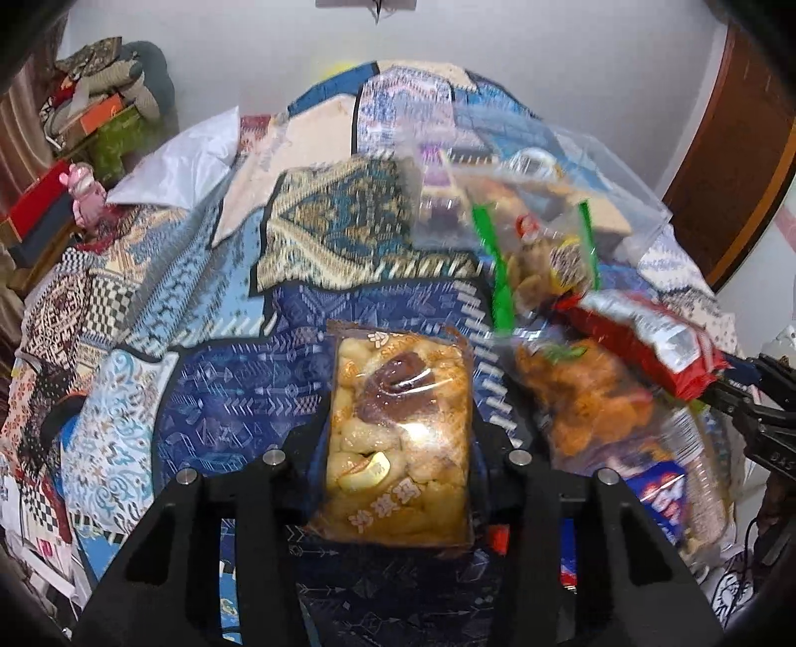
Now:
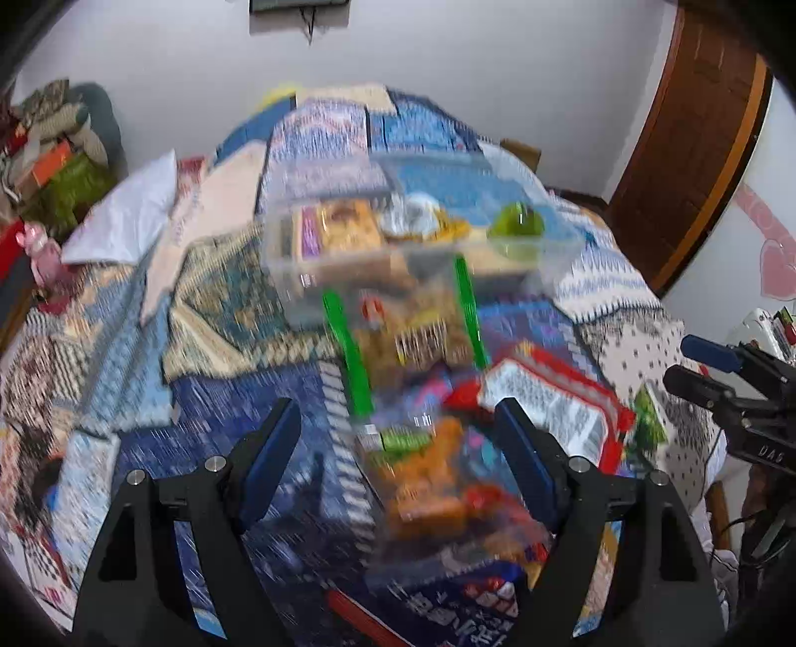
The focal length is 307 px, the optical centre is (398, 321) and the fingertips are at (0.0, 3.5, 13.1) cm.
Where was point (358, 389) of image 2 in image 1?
[501, 306]
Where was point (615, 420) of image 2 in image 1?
[710, 355]
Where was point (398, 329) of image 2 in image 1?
[554, 246]
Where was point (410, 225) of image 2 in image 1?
[530, 174]
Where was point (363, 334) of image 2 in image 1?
[512, 250]
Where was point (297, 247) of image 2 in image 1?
[421, 176]
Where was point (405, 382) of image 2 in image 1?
[542, 305]
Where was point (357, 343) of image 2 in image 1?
[506, 258]
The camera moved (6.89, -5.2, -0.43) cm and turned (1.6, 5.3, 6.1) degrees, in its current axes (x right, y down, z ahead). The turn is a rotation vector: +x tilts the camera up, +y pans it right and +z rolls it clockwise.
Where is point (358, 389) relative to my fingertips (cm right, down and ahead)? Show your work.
Match in image 1: (501, 306)
Lens distortion: small
Corrected for the turn = (501, 306) rotated by (-1.6, -5.3, -6.1) degrees = (469, 306)
Shift in x = 469 − 358 = 111 px
Pixels from centre = 469 − 398 = 71 px
Depth = (focal length × move right − pixels from centre × move ahead) / shift = (307 × 6.89 − 71 × (-0.43)) / 111 = (2115.23 − (-30.53)) / 111 = 2145.76 / 111 = 19.3 cm
Right of the camera = (x − centre x) × depth / focal length = (358 − 398) × 19.3 / 307 = -2.5 cm
Down from the camera = (y − centre y) × depth / focal length = (389 − 321) × 19.3 / 307 = 4.3 cm
Offset = (right, down, depth) − fingertips = (-2.5, 4.3, 19.3) − (0.0, 3.5, 13.1) = (-2.5, 0.8, 6.2) cm
Between the fingers? no
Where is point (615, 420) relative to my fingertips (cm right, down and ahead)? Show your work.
Match in image 1: (710, 355)
Lens distortion: too large to triangulate
Estimated depth ≈ 15.2 cm
Right of the camera ≈ 13.8 cm
Down from the camera ≈ 6.3 cm
Offset = (right, down, depth) − fingertips = (13.8, 6.3, 15.2) − (0.0, 3.5, 13.1) = (13.8, 2.8, 2.1) cm
Between the fingers? no
